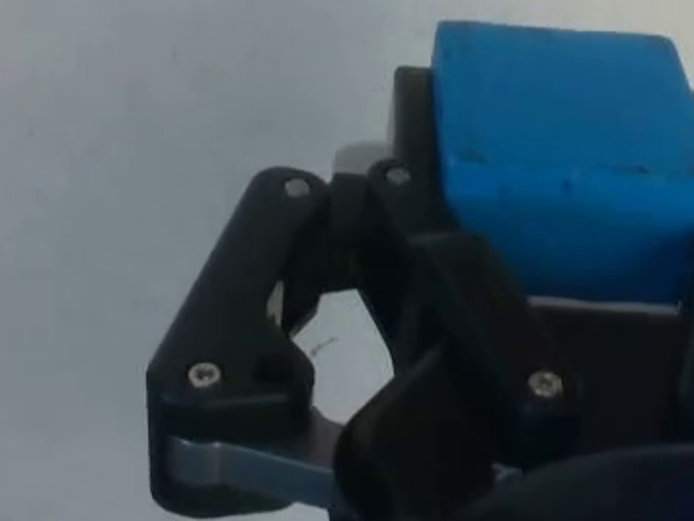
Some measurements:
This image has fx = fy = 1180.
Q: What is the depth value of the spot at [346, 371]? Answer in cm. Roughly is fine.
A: 52 cm
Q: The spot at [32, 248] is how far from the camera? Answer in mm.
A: 487 mm
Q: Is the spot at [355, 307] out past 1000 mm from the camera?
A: no
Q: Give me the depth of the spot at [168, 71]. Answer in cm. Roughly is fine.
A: 43 cm
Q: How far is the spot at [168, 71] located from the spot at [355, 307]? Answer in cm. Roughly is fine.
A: 13 cm
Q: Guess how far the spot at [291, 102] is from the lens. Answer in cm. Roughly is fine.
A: 43 cm
